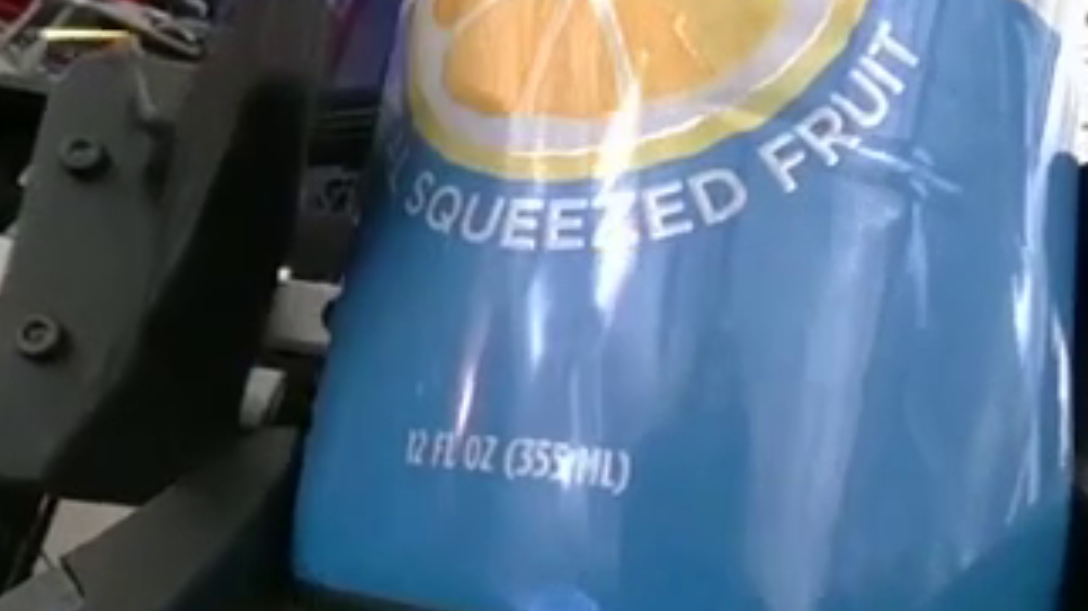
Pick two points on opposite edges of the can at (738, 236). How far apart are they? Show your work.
True size ≈ 5.8 cm
Edge pixels: (361, 225), (1067, 246)
Size in the image = √((1067 - 361)² + (246 - 225)²) = 706 px
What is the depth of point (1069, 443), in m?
0.09
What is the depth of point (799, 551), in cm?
7.5
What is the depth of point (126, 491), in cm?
14.3
